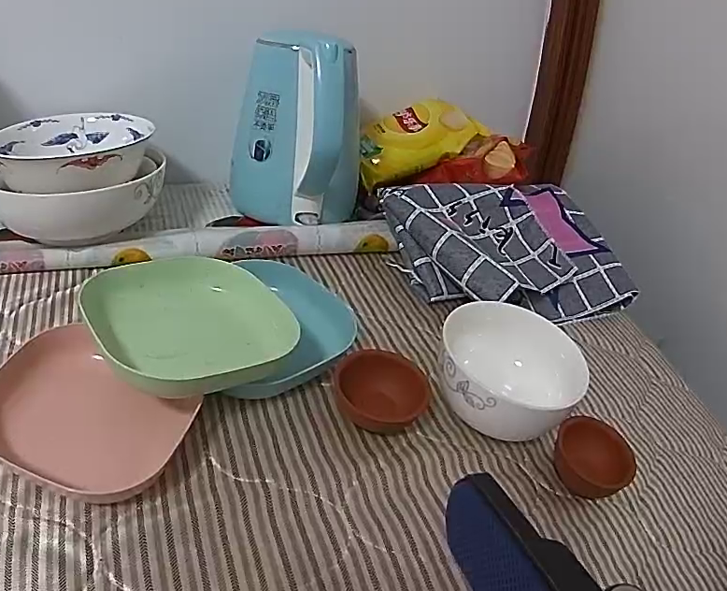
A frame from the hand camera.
the spot at [130, 54] distance to camera (cm) = 58.6
viewer distance to the spot at [234, 354] (cm) = 39.7
distance from camera to the spot at [308, 231] (cm) = 58.0
camera range to the spot at [355, 185] (cm) = 64.8
